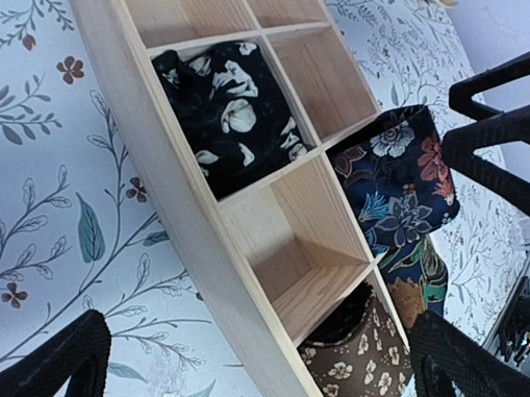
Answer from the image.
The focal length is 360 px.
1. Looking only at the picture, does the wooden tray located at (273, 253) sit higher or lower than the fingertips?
higher
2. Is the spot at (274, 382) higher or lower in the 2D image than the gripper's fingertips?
lower
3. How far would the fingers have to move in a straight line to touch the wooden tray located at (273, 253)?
127mm
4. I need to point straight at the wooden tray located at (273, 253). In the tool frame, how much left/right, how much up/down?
right by 8mm; down by 63mm
